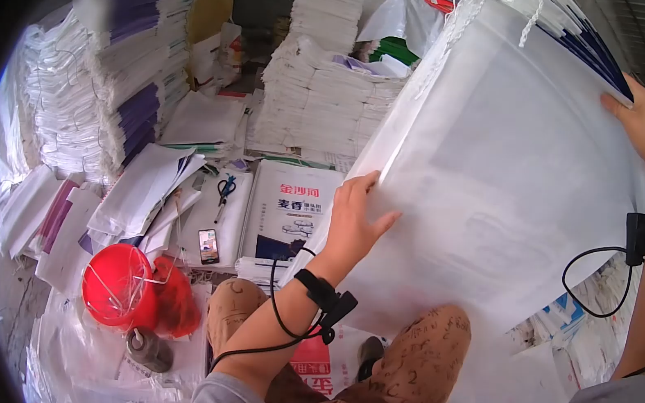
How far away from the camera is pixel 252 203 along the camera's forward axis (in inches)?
46.56

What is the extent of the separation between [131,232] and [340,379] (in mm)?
990

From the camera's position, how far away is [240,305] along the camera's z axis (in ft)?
1.306

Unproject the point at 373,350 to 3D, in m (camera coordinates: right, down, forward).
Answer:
(0.168, 0.542, 0.789)

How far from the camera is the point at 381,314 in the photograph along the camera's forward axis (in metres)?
0.647

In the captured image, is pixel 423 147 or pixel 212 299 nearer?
pixel 423 147

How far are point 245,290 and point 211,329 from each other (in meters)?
0.110

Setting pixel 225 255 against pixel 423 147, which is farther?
pixel 225 255

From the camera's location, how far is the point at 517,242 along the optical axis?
345 mm

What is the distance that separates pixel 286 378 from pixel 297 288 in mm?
224

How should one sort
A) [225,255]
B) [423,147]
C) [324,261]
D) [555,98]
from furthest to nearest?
[225,255], [324,261], [423,147], [555,98]

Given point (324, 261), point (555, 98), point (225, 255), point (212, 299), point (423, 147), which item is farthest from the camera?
point (225, 255)

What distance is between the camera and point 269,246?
109.3 cm

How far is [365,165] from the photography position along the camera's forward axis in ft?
1.374

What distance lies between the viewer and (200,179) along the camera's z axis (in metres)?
1.177

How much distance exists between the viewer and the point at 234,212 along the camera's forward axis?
109.7 cm

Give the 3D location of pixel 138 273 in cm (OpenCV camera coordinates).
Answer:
(-63.7, 22.4, 66.3)

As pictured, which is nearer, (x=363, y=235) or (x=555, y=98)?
(x=555, y=98)

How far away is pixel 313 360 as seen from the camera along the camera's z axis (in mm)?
756

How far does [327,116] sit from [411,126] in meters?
1.427

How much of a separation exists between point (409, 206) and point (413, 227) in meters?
0.055

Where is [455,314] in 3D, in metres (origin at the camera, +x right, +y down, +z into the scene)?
(0.275, 0.241, 0.440)

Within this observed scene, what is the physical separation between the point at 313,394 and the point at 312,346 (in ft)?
1.318
